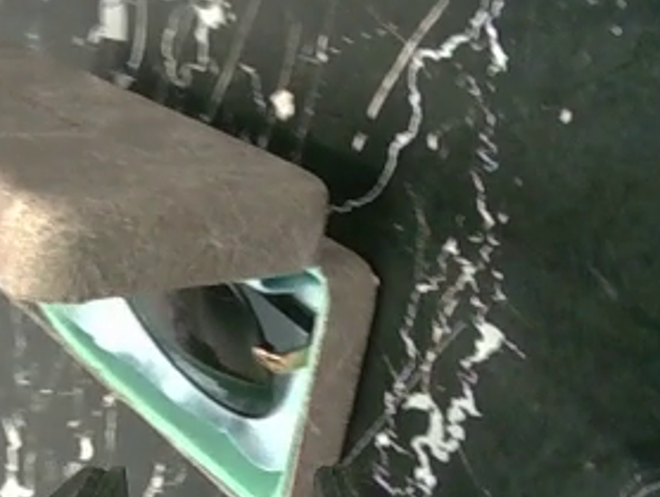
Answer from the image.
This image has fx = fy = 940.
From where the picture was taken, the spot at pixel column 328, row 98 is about 8 inches away.
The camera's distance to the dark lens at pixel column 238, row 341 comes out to 9 inches.
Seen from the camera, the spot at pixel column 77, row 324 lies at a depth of 11 inches.
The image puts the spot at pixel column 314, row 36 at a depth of 8 inches.
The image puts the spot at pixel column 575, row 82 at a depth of 7 inches.
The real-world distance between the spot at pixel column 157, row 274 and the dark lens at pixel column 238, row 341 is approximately 3 inches.
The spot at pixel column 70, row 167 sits 6 inches from the camera.
